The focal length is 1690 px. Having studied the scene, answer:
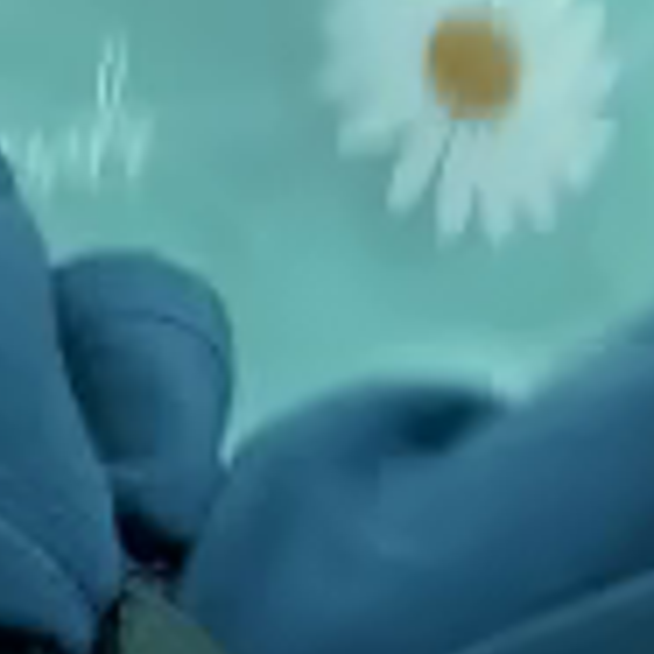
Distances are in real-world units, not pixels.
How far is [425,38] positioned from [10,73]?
14.3 cm

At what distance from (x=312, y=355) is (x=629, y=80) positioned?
0.163 meters

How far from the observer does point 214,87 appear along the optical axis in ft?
1.711

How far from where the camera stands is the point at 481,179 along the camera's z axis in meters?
0.566

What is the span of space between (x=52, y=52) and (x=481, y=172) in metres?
0.151

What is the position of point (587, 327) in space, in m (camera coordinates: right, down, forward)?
(0.085, 0.000, 0.575)

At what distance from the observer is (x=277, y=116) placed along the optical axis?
0.531 meters

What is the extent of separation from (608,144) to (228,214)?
0.484ft

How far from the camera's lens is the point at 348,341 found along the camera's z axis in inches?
20.94

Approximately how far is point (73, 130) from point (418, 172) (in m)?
0.119

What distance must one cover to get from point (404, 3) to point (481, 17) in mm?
29

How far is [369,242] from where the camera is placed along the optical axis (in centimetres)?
54.3

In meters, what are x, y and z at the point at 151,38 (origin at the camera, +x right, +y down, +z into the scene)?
(-0.053, -0.088, 0.512)

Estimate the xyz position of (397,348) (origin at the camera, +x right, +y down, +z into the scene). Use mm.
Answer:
(22, 7, 542)

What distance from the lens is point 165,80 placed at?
20.21 inches

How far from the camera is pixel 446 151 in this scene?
22.05 inches

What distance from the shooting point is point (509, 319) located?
564 millimetres

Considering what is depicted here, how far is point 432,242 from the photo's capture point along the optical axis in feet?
1.818
